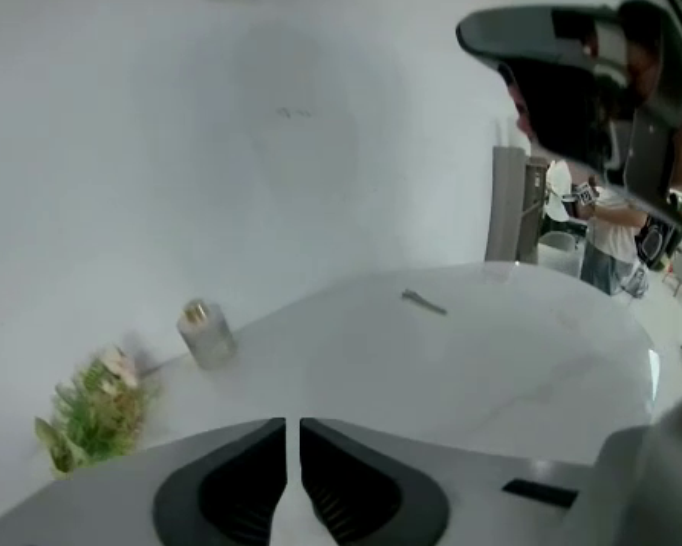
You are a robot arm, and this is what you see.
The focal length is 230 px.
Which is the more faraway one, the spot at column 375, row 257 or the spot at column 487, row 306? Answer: the spot at column 375, row 257
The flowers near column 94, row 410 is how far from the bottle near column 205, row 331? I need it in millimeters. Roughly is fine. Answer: about 165 mm
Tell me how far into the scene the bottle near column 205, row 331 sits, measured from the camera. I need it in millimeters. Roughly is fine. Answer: about 255 mm
